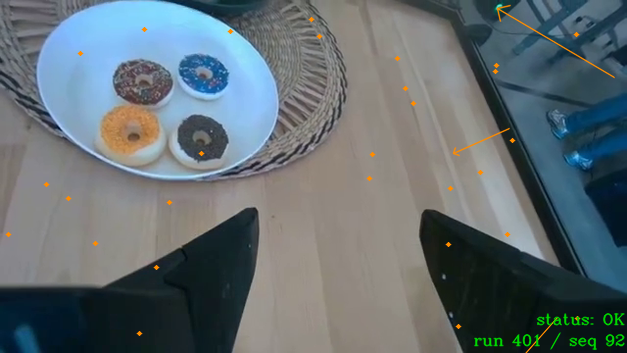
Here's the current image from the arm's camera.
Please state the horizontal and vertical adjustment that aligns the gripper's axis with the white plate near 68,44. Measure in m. 0.219 left; 0.066 up
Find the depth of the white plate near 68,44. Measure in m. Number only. 0.268
